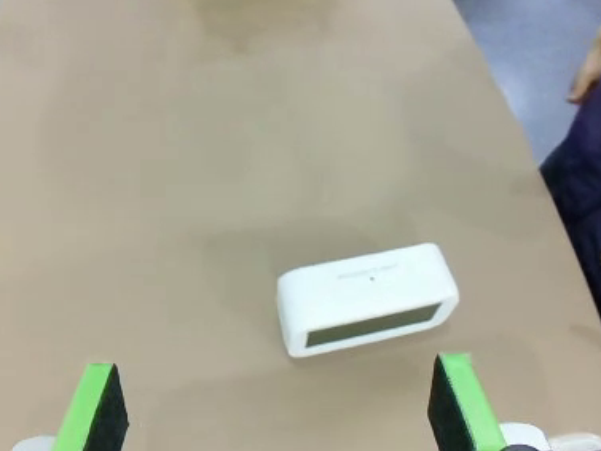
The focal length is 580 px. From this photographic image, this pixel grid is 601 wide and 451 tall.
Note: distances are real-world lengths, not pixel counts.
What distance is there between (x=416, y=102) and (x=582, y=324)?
0.290 meters

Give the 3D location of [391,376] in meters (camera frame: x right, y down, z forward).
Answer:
(0.076, 0.125, 0.468)

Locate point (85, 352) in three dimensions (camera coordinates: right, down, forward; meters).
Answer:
(-0.180, 0.108, 0.458)

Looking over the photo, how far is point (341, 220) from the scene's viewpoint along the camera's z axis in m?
0.538

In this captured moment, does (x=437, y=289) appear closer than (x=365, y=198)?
Yes

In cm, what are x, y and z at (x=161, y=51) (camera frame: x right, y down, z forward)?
(-15.8, -19.9, 63.2)

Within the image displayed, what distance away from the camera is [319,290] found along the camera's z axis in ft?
1.390

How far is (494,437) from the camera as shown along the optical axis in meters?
0.105

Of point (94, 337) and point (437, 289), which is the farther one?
point (94, 337)

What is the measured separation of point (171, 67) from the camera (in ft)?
2.035

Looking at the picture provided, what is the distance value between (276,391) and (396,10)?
0.489m

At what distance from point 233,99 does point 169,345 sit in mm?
272

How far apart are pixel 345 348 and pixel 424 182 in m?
0.189

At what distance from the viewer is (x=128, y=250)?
1.667 feet

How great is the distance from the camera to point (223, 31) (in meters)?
0.653

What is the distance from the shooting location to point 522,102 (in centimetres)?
184.8

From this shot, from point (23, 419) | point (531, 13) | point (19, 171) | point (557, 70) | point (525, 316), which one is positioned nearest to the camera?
point (23, 419)

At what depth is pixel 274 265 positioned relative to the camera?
511 millimetres

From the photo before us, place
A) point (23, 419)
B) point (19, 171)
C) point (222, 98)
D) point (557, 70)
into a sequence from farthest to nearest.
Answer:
point (557, 70) > point (222, 98) > point (19, 171) > point (23, 419)

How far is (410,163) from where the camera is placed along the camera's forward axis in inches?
22.67

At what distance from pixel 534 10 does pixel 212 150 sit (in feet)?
6.652

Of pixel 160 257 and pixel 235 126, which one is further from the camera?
pixel 235 126

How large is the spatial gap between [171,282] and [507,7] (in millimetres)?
2084
